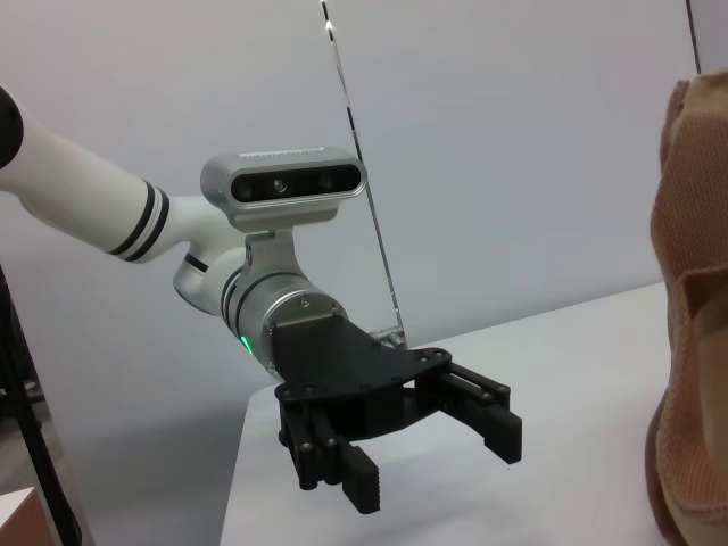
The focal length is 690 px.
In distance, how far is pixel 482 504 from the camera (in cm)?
50.0

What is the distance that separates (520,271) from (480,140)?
0.17 m

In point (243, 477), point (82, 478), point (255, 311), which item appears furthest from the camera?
point (82, 478)

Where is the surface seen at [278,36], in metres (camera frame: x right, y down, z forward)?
(-0.105, -0.268, 0.780)

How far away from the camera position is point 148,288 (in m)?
0.81

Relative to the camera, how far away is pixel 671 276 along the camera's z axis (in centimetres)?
33.8

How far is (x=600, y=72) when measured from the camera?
32.37 inches

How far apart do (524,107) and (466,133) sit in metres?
0.07

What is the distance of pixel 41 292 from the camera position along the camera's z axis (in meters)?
0.80

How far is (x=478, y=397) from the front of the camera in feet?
1.18

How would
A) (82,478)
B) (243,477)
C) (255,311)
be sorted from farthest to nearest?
(82,478) > (243,477) > (255,311)

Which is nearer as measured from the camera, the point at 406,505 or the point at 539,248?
the point at 406,505

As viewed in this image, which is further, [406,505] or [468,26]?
[468,26]

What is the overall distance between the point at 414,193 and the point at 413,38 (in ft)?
0.58

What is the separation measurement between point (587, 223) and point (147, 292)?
0.54 metres

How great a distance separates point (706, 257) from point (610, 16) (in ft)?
1.90

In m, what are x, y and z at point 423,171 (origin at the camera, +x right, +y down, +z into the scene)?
(0.063, -0.125, 0.831)

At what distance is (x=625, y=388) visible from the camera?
0.62 metres

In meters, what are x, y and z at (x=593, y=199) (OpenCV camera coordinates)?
(0.274, -0.093, 0.857)

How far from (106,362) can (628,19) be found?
734 millimetres

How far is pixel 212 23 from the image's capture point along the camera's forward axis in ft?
2.53

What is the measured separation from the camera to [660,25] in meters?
0.81

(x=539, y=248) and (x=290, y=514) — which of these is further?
(x=539, y=248)
